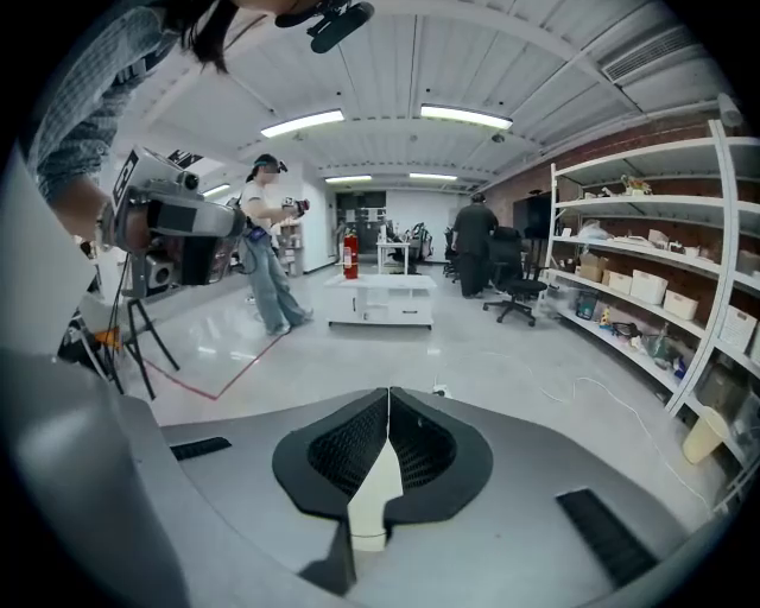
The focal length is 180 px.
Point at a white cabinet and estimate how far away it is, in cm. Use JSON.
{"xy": [380, 301], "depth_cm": 191.4}
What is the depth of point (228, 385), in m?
0.86
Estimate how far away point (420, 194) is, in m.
4.87
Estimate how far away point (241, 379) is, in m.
0.94
